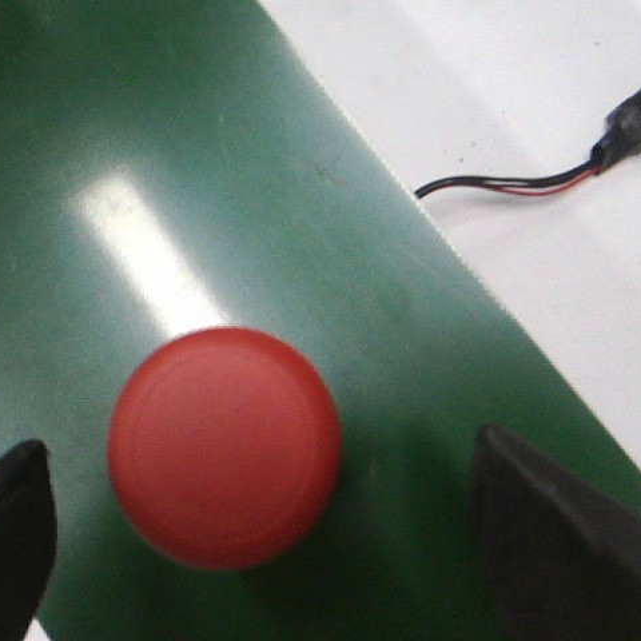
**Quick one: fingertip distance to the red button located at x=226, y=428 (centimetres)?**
1.3 centimetres

